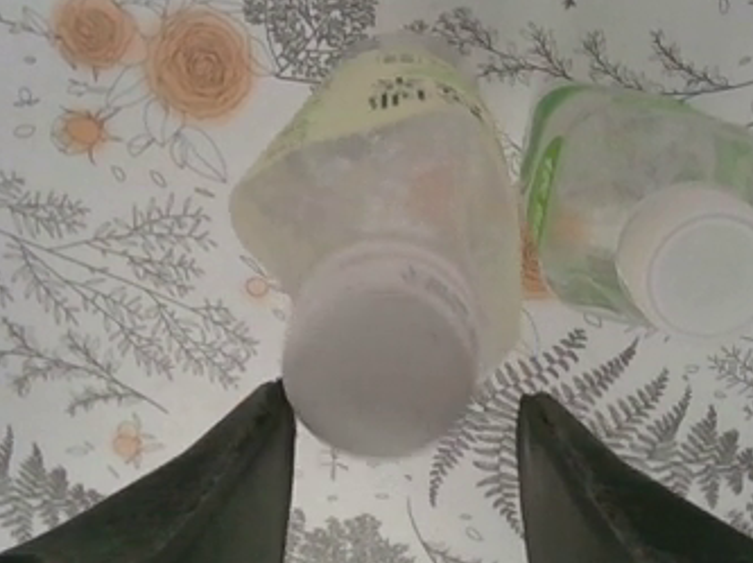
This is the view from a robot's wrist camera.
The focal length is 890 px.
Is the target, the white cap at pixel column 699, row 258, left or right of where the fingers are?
right
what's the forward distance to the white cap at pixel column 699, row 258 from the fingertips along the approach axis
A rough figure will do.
~42 millimeters
